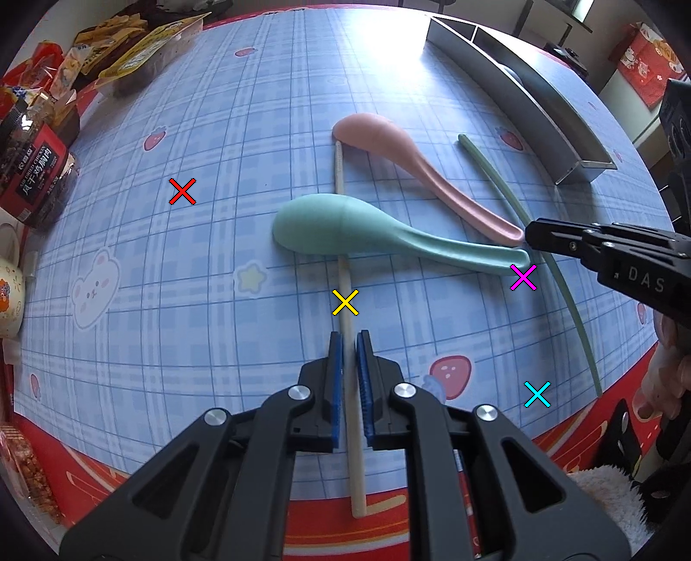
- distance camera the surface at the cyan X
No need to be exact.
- 12 centimetres
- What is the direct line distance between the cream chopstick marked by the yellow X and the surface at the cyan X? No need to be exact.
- 13 centimetres
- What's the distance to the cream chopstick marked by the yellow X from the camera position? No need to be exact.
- 14 centimetres
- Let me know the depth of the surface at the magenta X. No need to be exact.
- 14 centimetres
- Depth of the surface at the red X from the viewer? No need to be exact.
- 15 centimetres
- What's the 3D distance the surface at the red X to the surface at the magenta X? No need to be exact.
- 24 centimetres
